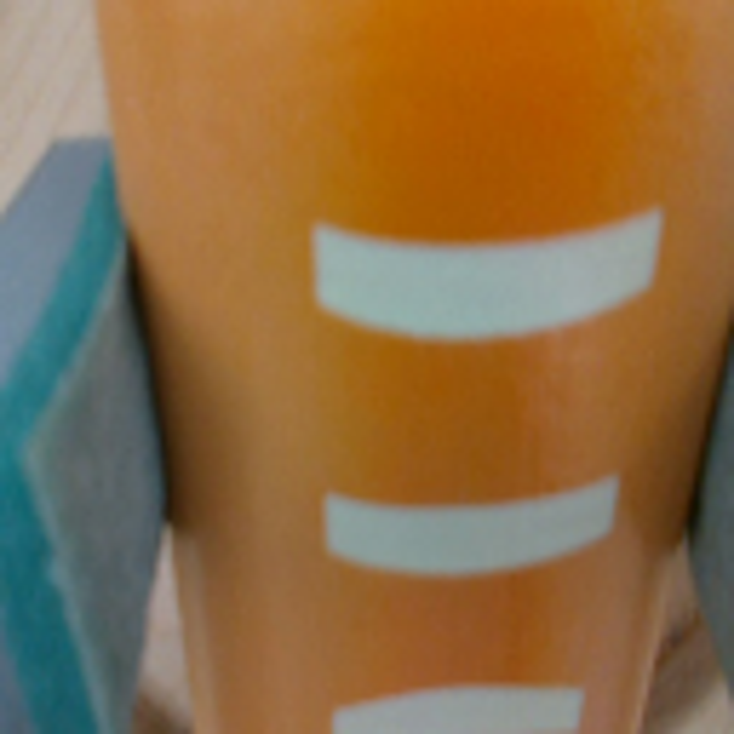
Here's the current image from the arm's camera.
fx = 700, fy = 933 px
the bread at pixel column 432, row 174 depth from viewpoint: 6.0 cm
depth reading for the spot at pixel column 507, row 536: 7.7 cm
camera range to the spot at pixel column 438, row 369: 6.8 cm
